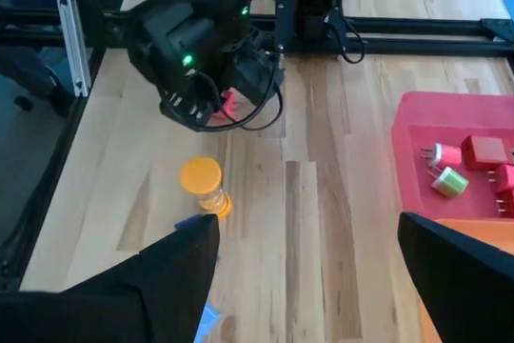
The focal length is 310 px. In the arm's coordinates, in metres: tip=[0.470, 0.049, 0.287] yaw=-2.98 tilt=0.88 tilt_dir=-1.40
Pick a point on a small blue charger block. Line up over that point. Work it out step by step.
Small blue charger block: at (210, 314)
Spot straight below the gripper: (297, 311)
Error right in the image ≈ -0.095 m
Error up in the image ≈ -0.008 m
Image right, in the arm's axes = (cos(yaw), sin(yaw)) = (cos(-2.98), sin(-2.98)) = (-0.987, -0.161)
Image up, in the arm's axes = (-sin(yaw), cos(yaw)) = (0.161, -0.987)
Move = error right · image right + error up · image up = -0.095 · (-0.987, -0.161) + (-0.008) · (0.161, -0.987) = (0.092, 0.023) m
New position = tip + move = (0.470, 0.049) + (0.092, 0.023) = (0.562, 0.072) m
Distance to move = √(0.092² + 0.023²) = 0.095 m
Already lined up (within 0.02 m)? 0.095 ≥ 0.02, so no
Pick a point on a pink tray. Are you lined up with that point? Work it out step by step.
Pink tray: at (439, 117)
Spot straight below the gripper: (297, 311)
Error right in the image ≈ 0.221 m
Error up in the image ≈ 0.269 m
Image right, in the arm's axes = (cos(yaw), sin(yaw)) = (cos(-2.98), sin(-2.98)) = (-0.987, -0.161)
Image up, in the arm's axes = (-sin(yaw), cos(yaw)) = (0.161, -0.987)
Move = error right · image right + error up · image up = 0.221 · (-0.987, -0.161) + 0.269 · (0.161, -0.987) = (-0.175, -0.301) m
New position = tip + move = (0.470, 0.049) + (-0.175, -0.301) = (0.295, -0.252) m
Distance to move = √((-0.175)² + (-0.301)²) = 0.348 m
Lined up (within 0.02 m)? 0.348 ≥ 0.02, so no
